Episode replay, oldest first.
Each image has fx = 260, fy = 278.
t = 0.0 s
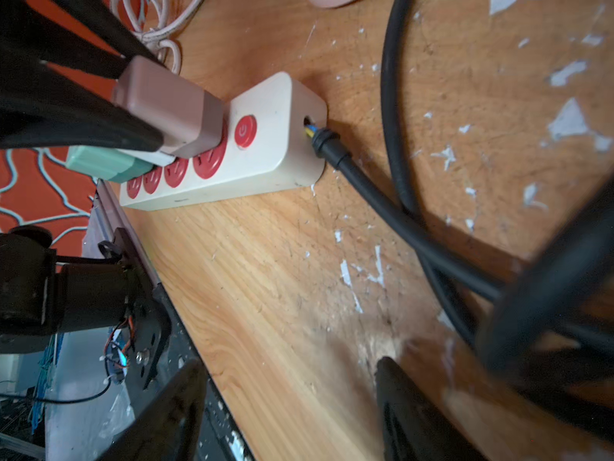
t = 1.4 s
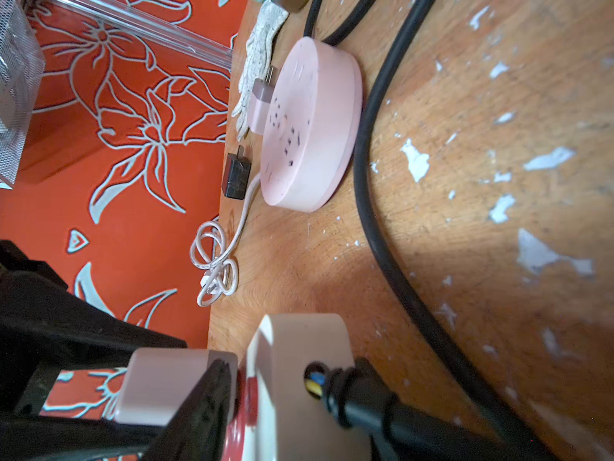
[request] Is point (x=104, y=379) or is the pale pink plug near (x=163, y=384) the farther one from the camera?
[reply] Point (x=104, y=379).
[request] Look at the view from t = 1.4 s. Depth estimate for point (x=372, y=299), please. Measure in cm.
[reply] 13 centimeters.
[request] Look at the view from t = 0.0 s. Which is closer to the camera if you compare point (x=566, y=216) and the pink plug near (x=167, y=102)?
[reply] Point (x=566, y=216).
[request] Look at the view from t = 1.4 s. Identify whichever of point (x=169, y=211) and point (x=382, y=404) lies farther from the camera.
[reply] Point (x=169, y=211).
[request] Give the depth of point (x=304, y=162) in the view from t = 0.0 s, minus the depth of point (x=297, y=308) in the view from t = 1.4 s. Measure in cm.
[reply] -7 centimeters.
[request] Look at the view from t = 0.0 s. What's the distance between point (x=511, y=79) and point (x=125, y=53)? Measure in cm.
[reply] 15 centimeters.
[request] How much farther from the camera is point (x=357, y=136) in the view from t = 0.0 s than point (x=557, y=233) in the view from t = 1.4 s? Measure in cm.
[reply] 5 centimeters.
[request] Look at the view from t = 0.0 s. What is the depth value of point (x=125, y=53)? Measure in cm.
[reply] 11 centimeters.
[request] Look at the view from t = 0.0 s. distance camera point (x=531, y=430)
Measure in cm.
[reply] 8 centimeters.
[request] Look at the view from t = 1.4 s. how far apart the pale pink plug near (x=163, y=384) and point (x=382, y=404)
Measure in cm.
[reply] 8 centimeters.
